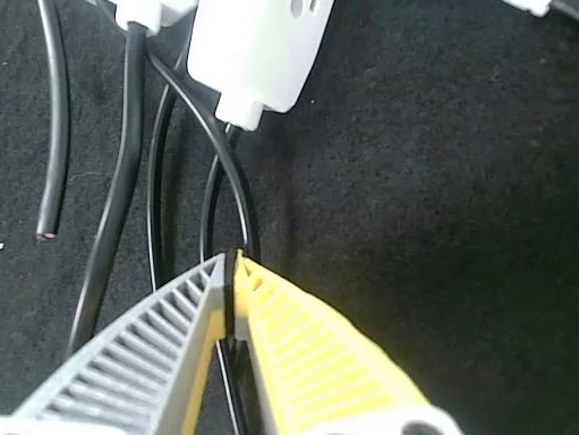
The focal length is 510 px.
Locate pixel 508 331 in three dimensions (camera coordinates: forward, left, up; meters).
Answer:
(0.124, -0.050, -0.026)

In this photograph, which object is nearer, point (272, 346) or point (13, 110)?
point (272, 346)

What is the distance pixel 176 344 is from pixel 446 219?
0.07m

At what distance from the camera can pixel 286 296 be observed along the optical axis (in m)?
0.11

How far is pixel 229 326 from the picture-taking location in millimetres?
122

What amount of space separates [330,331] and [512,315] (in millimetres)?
49

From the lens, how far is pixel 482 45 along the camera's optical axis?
0.13 meters

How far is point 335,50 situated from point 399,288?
0.213ft

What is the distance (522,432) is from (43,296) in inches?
5.37

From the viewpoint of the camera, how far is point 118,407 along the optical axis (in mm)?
81

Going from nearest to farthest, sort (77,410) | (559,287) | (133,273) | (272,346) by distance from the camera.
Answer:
(77,410) → (272,346) → (559,287) → (133,273)

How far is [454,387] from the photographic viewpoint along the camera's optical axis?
0.13 meters

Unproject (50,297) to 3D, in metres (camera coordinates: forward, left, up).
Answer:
(0.159, 0.075, -0.025)

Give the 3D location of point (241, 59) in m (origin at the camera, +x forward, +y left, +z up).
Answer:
(0.120, 0.011, 0.037)

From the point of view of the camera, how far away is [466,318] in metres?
0.13

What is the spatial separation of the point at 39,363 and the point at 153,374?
91mm

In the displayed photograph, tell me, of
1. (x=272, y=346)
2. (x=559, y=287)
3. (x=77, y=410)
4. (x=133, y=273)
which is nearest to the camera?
(x=77, y=410)

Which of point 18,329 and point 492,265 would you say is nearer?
point 492,265

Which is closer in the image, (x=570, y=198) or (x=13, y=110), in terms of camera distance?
(x=570, y=198)

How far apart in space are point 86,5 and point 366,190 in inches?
4.32

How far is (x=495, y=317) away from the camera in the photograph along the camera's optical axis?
0.12 metres

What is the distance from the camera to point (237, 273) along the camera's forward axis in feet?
0.39

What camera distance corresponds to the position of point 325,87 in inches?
5.47
